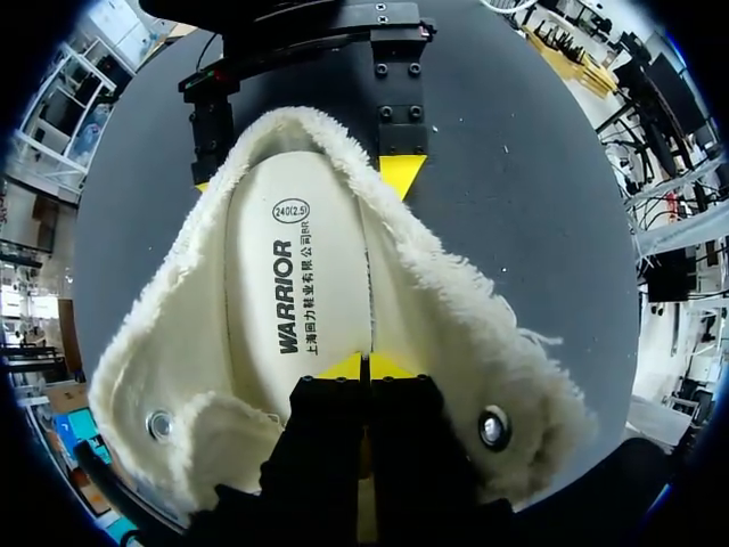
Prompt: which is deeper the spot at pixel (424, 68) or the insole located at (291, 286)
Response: the spot at pixel (424, 68)

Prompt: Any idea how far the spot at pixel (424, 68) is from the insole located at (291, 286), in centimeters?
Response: about 18.2 centimeters

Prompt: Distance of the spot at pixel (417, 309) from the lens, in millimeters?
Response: about 79 millimeters

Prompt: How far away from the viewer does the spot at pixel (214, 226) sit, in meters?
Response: about 0.080 meters

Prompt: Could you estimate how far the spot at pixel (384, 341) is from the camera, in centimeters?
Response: about 10.3 centimeters

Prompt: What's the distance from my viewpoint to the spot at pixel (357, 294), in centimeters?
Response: about 10.0 centimeters

